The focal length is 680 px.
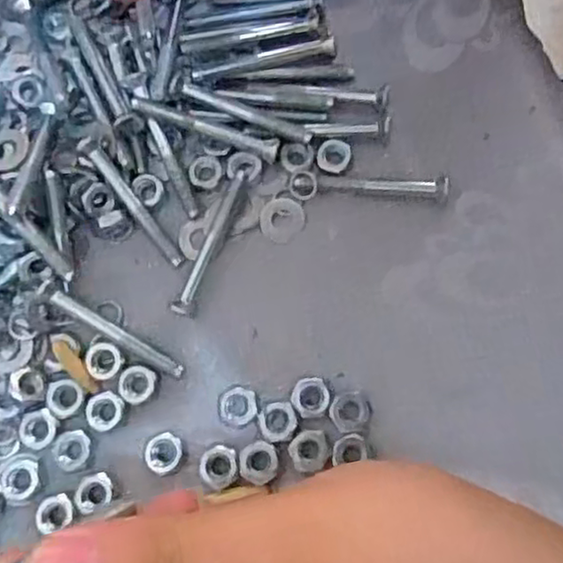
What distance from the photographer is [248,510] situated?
0.143 metres

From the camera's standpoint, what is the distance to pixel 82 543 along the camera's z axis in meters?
0.139

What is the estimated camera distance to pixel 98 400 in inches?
9.48

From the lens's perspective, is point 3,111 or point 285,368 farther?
point 3,111

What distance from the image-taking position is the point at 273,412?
23.5 centimetres

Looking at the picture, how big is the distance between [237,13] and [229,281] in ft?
0.357

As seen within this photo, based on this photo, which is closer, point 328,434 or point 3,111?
point 328,434

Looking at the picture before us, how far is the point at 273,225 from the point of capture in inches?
9.88

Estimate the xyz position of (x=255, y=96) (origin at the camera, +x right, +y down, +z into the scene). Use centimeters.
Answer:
(-1.0, -7.1, 25.6)

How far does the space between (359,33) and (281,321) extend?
0.393ft

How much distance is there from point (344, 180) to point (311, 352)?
6.4cm

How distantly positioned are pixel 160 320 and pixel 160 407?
0.100ft

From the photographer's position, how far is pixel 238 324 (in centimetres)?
24.6

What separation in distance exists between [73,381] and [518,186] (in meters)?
0.176

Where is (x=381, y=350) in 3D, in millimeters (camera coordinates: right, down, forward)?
(36, 25, 242)

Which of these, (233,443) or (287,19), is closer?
(233,443)

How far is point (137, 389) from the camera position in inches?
9.51

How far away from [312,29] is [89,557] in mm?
202

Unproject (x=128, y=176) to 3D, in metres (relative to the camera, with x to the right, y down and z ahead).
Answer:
(-0.057, -0.039, 0.255)

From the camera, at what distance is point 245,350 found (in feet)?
0.797

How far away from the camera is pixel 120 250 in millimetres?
257
